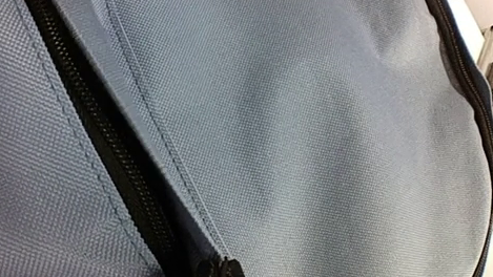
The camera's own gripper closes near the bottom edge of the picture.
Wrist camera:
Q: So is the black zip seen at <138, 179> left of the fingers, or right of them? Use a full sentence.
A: To bring the tool in line with the black zip seen at <138, 179>, nudge it left.
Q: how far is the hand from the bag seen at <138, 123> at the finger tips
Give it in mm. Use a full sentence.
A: Measured from the fingertips, the bag seen at <138, 123> is 52 mm away.
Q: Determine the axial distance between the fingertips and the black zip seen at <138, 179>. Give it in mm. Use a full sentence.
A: The remaining forward travel before the fingers are even with the black zip seen at <138, 179> is 18 mm.
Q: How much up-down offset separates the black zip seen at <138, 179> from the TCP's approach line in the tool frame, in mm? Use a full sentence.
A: In the eye-in-hand camera, the up/down gap between the gripper's aim and the black zip seen at <138, 179> is 19 mm up.
